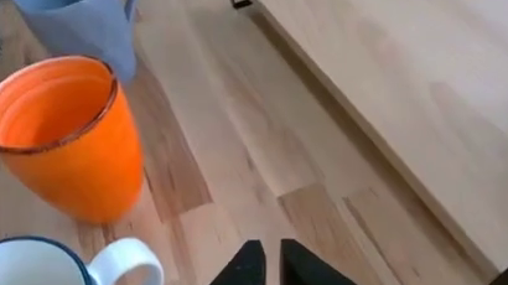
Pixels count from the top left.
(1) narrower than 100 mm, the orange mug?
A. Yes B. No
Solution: A.
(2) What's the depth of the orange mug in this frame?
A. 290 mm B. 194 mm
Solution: A.
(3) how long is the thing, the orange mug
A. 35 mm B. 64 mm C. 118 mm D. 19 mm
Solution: C.
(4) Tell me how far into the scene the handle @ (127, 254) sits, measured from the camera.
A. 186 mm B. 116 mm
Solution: A.
